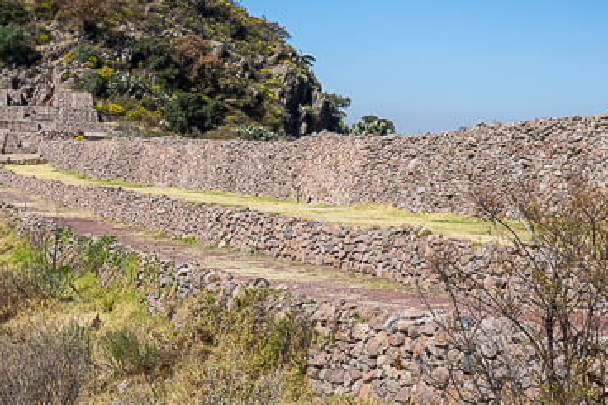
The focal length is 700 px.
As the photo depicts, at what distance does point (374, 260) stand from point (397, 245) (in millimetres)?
453

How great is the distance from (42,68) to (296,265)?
40293 mm

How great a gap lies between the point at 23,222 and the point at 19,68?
34418mm

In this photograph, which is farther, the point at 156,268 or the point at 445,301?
the point at 156,268

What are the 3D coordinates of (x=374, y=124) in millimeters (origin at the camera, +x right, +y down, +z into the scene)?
(3268, -3843, 35574)

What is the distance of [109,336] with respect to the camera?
30.3ft

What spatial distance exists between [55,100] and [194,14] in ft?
66.7

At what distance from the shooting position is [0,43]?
45.8m

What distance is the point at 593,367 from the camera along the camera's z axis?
577 centimetres

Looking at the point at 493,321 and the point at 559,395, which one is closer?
the point at 559,395

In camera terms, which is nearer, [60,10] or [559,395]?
[559,395]

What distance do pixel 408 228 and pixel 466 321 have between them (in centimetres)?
462

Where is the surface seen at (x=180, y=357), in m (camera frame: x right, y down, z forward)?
(-1.61, 2.02, 9.02)

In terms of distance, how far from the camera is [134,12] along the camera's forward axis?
5302 cm

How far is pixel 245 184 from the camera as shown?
2102cm

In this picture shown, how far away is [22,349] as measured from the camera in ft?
22.4

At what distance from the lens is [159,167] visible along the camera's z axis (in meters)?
24.2

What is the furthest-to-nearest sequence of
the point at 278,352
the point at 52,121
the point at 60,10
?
1. the point at 60,10
2. the point at 52,121
3. the point at 278,352

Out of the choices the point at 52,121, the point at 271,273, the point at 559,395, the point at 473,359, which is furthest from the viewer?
the point at 52,121

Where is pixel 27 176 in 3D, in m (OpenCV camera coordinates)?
(-10.21, -0.98, 24.58)

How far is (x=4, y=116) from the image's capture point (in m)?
37.0

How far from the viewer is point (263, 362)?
8371 mm

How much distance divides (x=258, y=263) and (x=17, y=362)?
582cm
